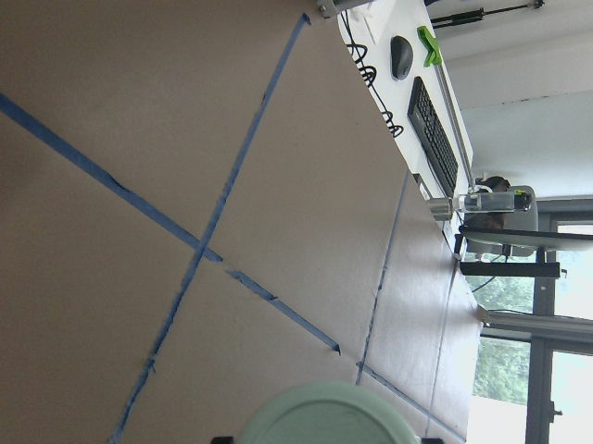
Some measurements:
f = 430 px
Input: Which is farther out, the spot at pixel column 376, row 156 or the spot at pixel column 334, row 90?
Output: the spot at pixel column 376, row 156
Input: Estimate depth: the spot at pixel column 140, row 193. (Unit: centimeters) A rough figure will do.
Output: 35 cm
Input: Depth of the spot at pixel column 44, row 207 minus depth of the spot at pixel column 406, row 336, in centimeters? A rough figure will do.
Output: -55 cm
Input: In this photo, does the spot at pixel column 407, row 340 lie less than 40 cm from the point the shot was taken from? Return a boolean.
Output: false
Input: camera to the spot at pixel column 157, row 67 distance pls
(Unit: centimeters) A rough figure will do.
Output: 36 cm
